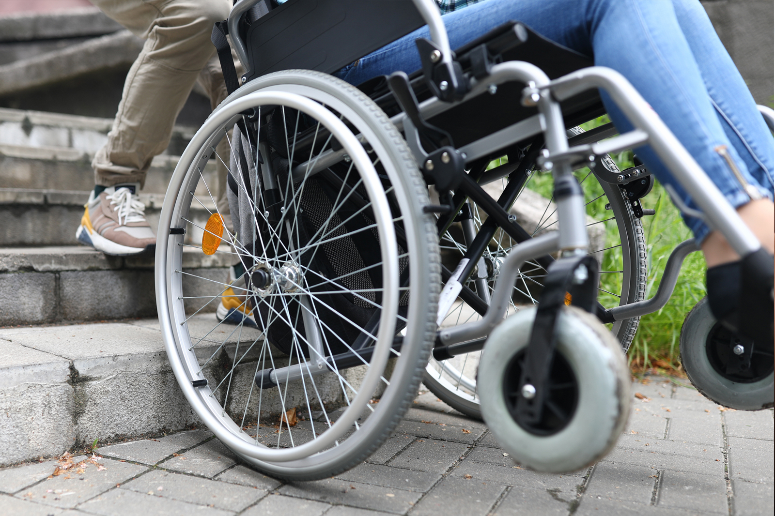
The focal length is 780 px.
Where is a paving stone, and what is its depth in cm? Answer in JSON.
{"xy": [196, 490], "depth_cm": 111.3}
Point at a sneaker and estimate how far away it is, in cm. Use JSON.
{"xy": [116, 222], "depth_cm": 161.4}
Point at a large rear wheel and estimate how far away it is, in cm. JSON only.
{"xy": [302, 275], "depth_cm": 116.2}
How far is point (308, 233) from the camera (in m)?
1.23
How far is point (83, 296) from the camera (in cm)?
159.9
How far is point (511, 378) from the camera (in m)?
0.91
